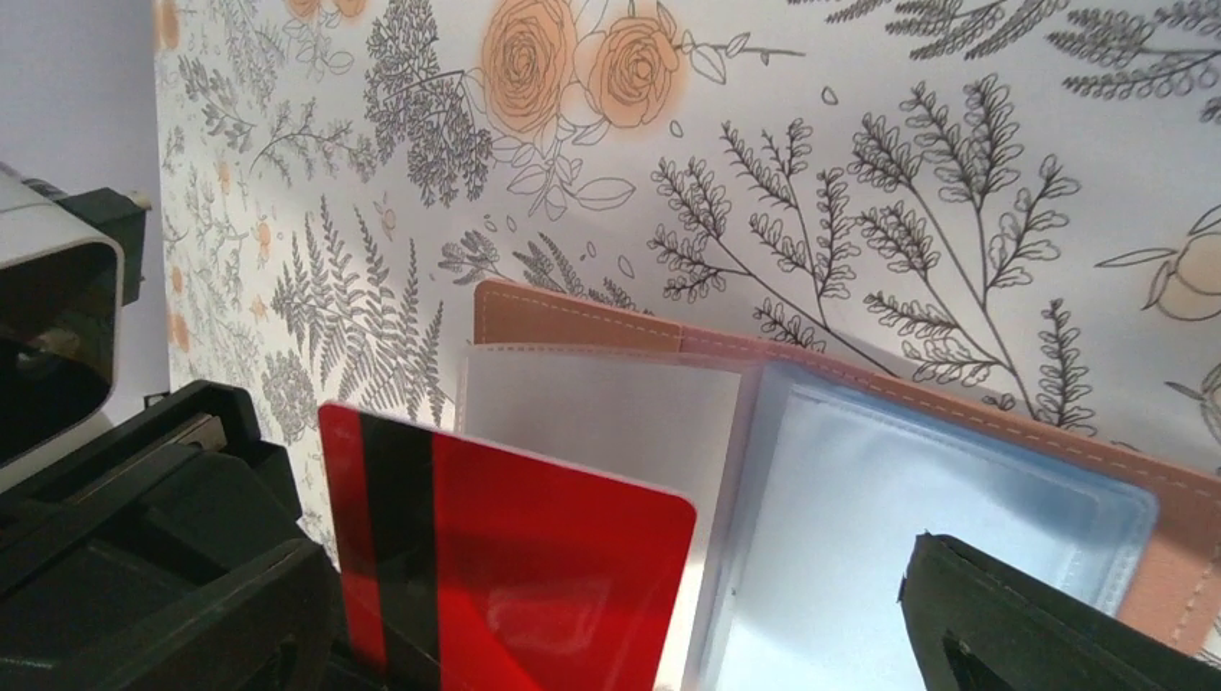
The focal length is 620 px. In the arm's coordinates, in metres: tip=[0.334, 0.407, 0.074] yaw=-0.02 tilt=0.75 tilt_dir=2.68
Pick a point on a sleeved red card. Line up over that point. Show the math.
Sleeved red card: at (514, 553)
Spot straight below the gripper: (625, 570)
Offset right in the picture ≈ -0.011 m
Offset up in the picture ≈ 0.004 m
Picture right, in the arm's axes = (cos(yaw), sin(yaw)) = (cos(-0.02), sin(-0.02)) = (1.000, -0.020)
Picture up, in the arm's axes = (-sin(yaw), cos(yaw)) = (0.020, 1.000)
Move = offset right × picture right + offset up × picture up = -0.011 × (1.000, -0.020) + 0.004 × (0.020, 1.000) = (-0.011, 0.004) m
New position = tip + move = (0.334, 0.407) + (-0.011, 0.004) = (0.323, 0.411) m
Length of the move = √((-0.011)² + 0.004²) = 0.012 m
Lined up to begin with (within 0.02 m)? 0.012 < 0.02, so yes
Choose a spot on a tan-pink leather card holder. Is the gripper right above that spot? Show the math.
Tan-pink leather card holder: at (523, 315)
Spot straight below the gripper: (625, 570)
Offset right in the picture ≈ -0.090 m
Offset up in the picture ≈ 0.030 m
Picture right, in the arm's axes = (cos(yaw), sin(yaw)) = (cos(-0.02), sin(-0.02)) = (1.000, -0.020)
Picture up, in the arm's axes = (-sin(yaw), cos(yaw)) = (0.020, 1.000)
Move = offset right × picture right + offset up × picture up = -0.090 × (1.000, -0.020) + 0.030 × (0.020, 1.000) = (-0.089, 0.032) m
New position = tip + move = (0.334, 0.407) + (-0.089, 0.032) = (0.245, 0.439) m
Length of the move = √((-0.089)² + 0.032²) = 0.095 m
Lined up (within 0.02 m)? 0.095 ≥ 0.02, so no
